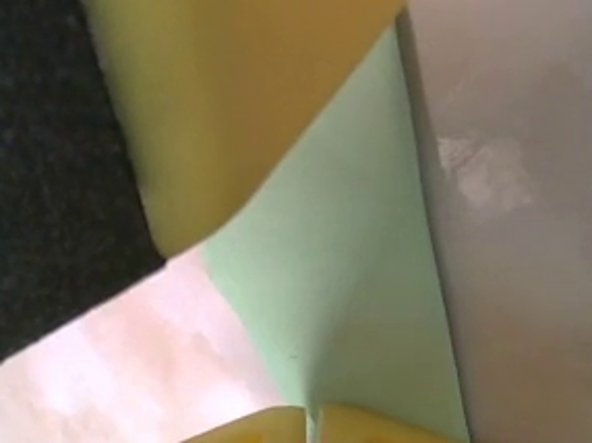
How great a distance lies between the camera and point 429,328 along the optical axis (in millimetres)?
80

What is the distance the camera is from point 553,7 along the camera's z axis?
62 millimetres

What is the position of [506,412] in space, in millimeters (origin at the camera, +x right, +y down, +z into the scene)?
(20, 18, 78)

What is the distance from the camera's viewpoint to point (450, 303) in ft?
0.258

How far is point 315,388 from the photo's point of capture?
94 millimetres

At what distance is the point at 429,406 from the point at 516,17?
4.1 centimetres

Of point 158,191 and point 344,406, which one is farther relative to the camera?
point 344,406

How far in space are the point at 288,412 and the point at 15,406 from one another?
3.28 inches

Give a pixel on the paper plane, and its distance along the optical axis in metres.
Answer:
(346, 253), 0.084 metres

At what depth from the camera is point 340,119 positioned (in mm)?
78

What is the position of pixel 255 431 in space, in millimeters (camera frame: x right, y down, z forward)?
(-4, 21, 85)

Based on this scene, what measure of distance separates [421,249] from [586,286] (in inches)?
0.62

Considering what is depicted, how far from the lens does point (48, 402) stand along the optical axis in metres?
0.144

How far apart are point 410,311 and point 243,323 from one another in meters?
0.026

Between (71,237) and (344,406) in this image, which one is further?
(344,406)

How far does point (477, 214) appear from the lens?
0.073 meters

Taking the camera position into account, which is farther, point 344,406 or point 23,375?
point 23,375

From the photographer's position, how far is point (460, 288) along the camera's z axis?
7.7 centimetres
